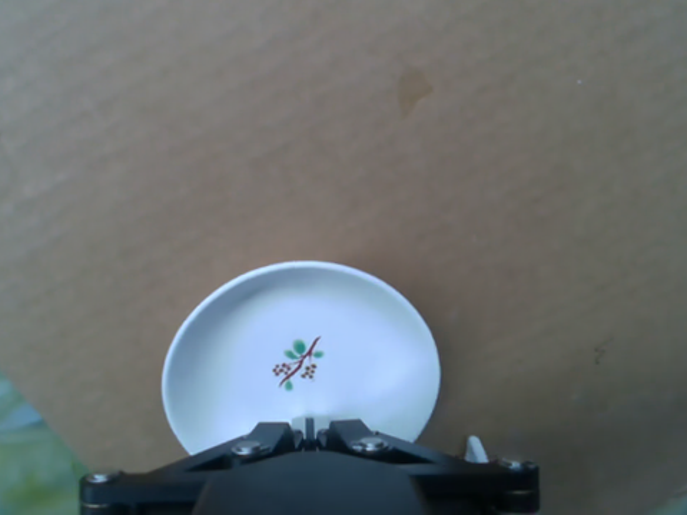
(1) What's the distance from my viewpoint to the brown cardboard sheet at (218, 143) (metres)?
Solution: The brown cardboard sheet at (218, 143) has a depth from the camera of 0.215m.
(2) Which is further into the scene, the plate at (299, 364) or the surface at (67, 454)?
Solution: Of the plate at (299, 364) and the surface at (67, 454), the one with the larger depth is the surface at (67, 454).
(3) How far back from the lens is the surface at (78, 292) (metres)?
Solution: From the viewpoint of this photo, the surface at (78, 292) is 0.234m away.
(4) Estimate the camera's range to the surface at (327, 188). (in metres)
Solution: The surface at (327, 188) lies at roughly 0.227m from the camera.
(5) How much distance separates the camera from the surface at (186, 249) (metres)?
Solution: The surface at (186, 249) appears at a camera distance of 0.231m.
(6) Find the distance between the surface at (649, 469) and the camera. (in metres)
Solution: The surface at (649, 469) appears at a camera distance of 0.305m.
(7) The surface at (378, 402) — depth (metres)?
Solution: The estimated depth of the surface at (378, 402) from the camera is 0.234m.
